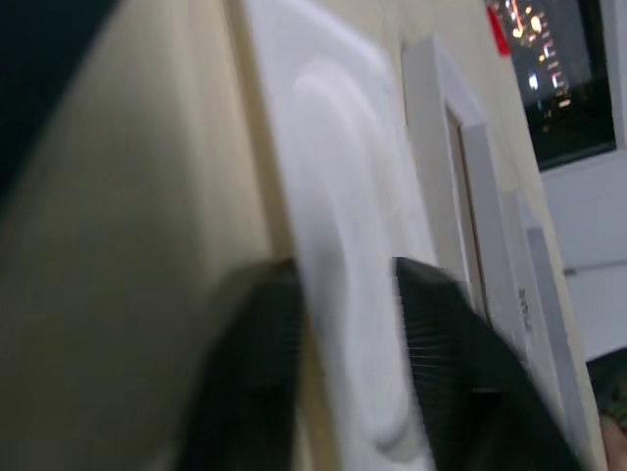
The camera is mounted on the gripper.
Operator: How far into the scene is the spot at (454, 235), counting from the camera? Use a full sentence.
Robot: The spot at (454, 235) appears at a camera distance of 0.182 meters.
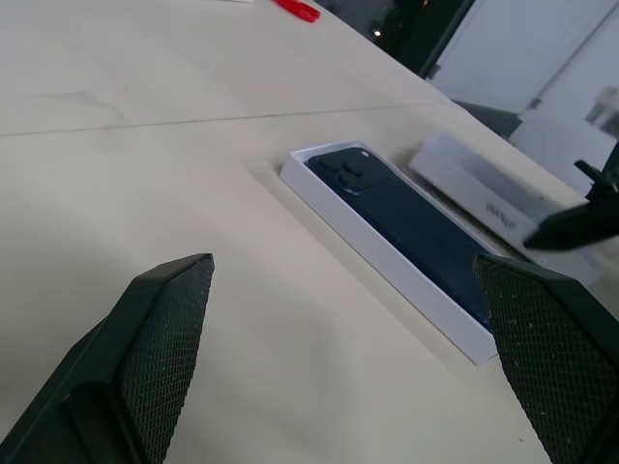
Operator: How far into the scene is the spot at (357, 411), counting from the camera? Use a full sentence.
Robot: The spot at (357, 411) appears at a camera distance of 0.153 meters.
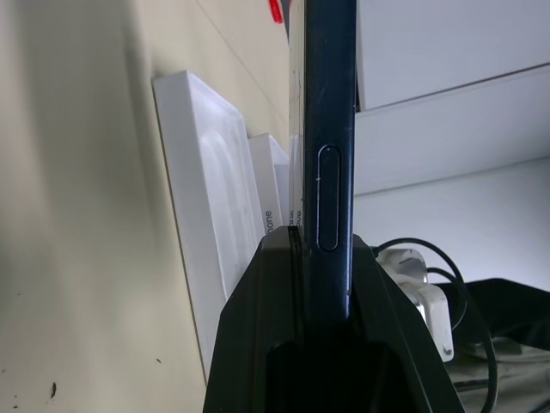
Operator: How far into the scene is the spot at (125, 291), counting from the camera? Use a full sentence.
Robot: The spot at (125, 291) appears at a camera distance of 0.141 meters.
